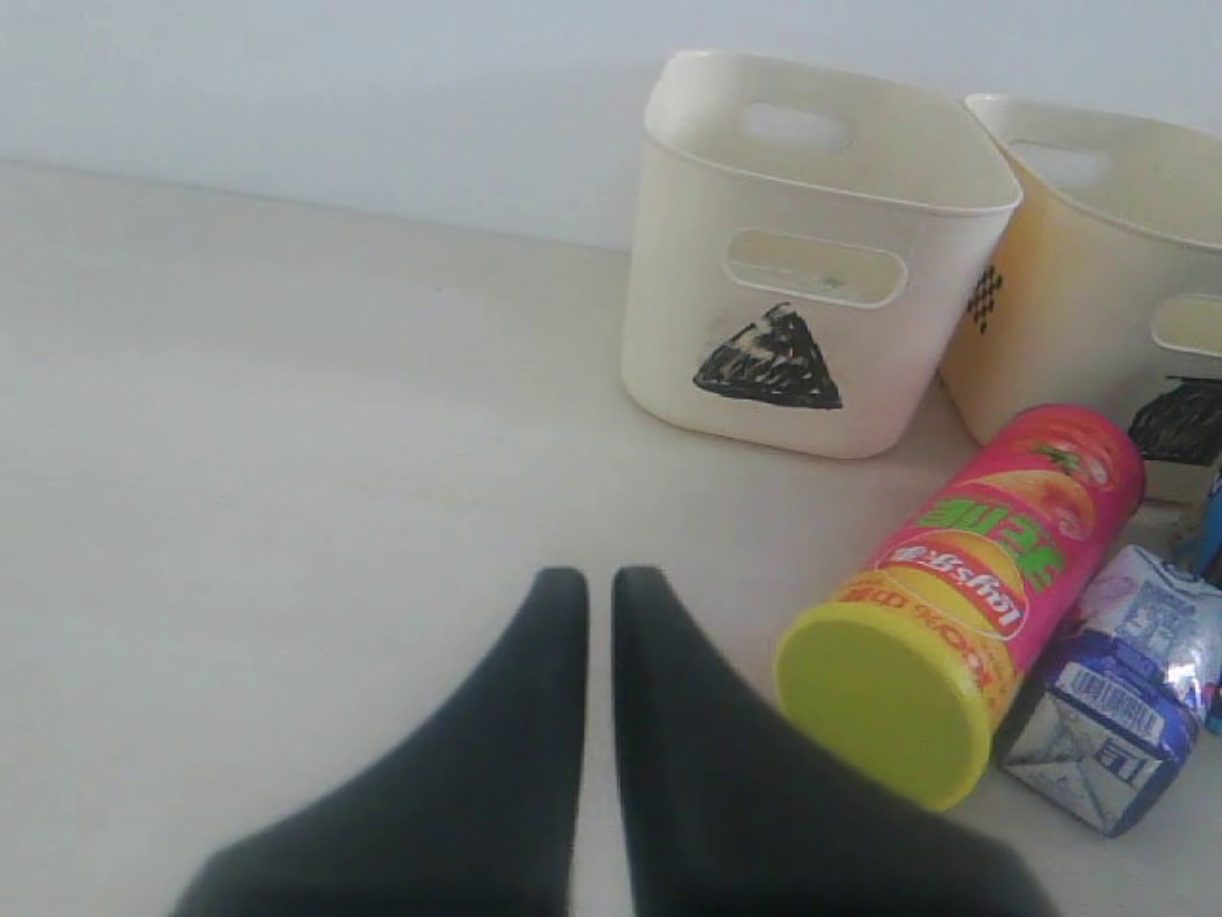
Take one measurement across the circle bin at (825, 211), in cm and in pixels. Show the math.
Real size ≈ 15.6 cm
Edge pixels: (635, 224), (969, 290)
Size in the image = √((969 - 635)² + (290 - 224)²) = 340 px
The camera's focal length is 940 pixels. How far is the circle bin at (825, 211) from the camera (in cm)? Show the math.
Distance = focal length × real size / size in the image = 940 × 15.6 / 340 = 43.1 cm
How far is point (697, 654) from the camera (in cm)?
9.2
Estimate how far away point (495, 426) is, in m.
0.468
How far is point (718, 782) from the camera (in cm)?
6.8
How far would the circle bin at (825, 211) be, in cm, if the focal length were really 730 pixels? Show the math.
Distance = focal length × real size / size in the image = 730 × 15.6 / 340 = 33.5 cm
